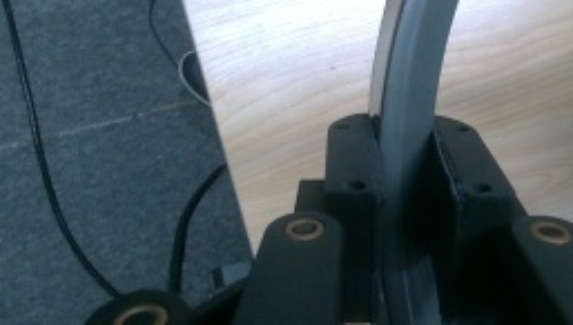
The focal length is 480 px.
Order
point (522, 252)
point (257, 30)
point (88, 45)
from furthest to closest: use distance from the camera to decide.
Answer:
point (88, 45), point (257, 30), point (522, 252)

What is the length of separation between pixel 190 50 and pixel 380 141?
3.077ft

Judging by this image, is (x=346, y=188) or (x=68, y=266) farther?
(x=68, y=266)

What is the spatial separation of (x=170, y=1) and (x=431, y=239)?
98.1 cm

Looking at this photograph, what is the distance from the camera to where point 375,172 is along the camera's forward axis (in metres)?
0.084

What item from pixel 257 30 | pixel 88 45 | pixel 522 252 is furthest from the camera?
pixel 88 45

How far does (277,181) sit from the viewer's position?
37.7 cm

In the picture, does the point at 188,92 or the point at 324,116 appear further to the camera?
the point at 188,92

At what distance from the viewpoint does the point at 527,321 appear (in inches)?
2.54

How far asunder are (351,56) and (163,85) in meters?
0.671

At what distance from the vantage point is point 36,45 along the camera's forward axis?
0.965m

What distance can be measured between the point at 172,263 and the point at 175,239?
4.9cm

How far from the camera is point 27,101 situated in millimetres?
968

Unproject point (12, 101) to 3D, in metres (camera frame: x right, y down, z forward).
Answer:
(-0.505, -0.117, 0.966)

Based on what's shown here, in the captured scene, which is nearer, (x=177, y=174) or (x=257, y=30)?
(x=257, y=30)

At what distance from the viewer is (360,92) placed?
38.1 cm

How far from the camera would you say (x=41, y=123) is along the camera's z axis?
970 mm

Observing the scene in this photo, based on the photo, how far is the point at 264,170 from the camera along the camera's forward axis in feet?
1.232

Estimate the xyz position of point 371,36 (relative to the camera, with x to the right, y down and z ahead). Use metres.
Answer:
(0.069, -0.102, 0.380)

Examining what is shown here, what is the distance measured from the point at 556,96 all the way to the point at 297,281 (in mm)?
413

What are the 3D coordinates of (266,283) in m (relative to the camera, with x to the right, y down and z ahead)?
(-0.002, 0.016, 0.064)

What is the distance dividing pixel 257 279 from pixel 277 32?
330mm

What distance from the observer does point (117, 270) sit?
988 mm
